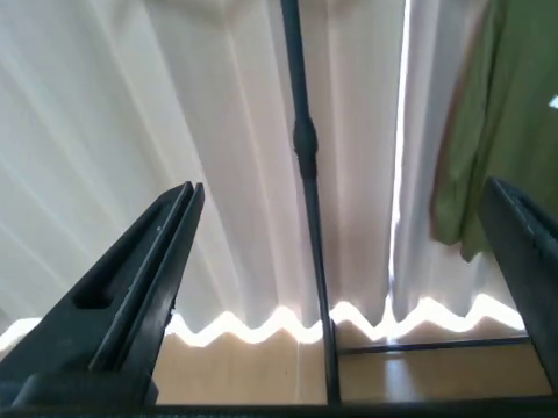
(1) How far from the camera would you say the surface at 473,304 is? (Unit: cm) No need to be exact. Number only.
Solution: 106
(2) Work out which of the surface at 48,23 and the surface at 97,223 is closer to the camera.
Solution: surface at 48,23
(3) I'm checking: the surface at 267,324 further than 60 cm from the camera? Return a boolean.
Solution: True
(4) Tell me how far into the scene the surface at 331,237 sits, measured from the camera. (Unit: cm) No need to be exact. Number only.
Solution: 92
